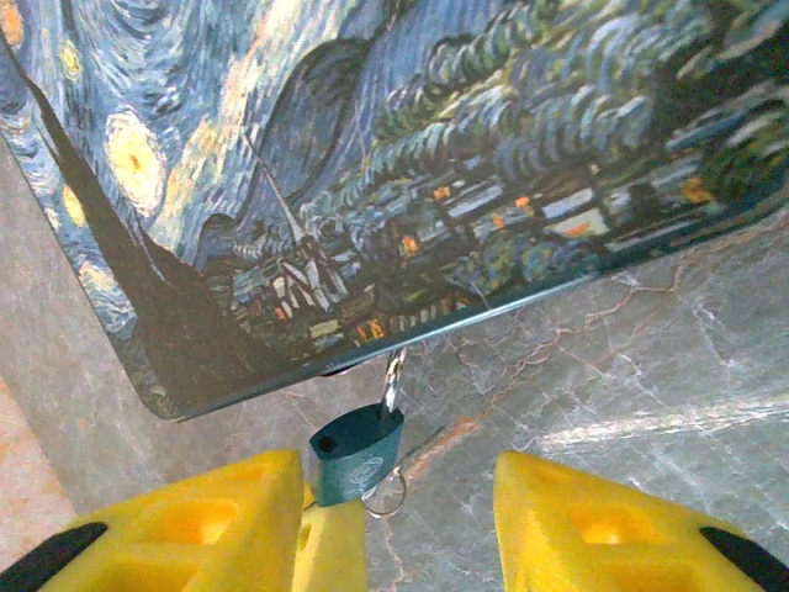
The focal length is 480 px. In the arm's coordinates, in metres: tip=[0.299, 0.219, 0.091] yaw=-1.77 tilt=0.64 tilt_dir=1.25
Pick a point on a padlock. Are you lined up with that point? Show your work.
Padlock: pixel (354, 449)
Going straight down, the gripper lands at: (541, 335)
Offset right in the image ≈ -0.022 m
Offset up in the image ≈ -0.013 m
Image right, in the arm's axes = (cos(yaw), sin(yaw)) = (cos(-1.77), sin(-1.77)) = (-0.198, -0.980)
Image up, in the arm's axes = (-sin(yaw), cos(yaw)) = (0.980, -0.198)
Move = offset right × image right + offset up × image up = -0.022 × (-0.198, -0.980) + (-0.013) × (0.980, -0.198) = (-0.008, 0.024) m
Target = tip + move = (0.299, 0.219) + (-0.008, 0.024) = (0.291, 0.243) m
Distance to move = √((-0.008)² + 0.024²) = 0.025 m
Lined up (within 0.02 m)? 0.025 ≥ 0.02, so no
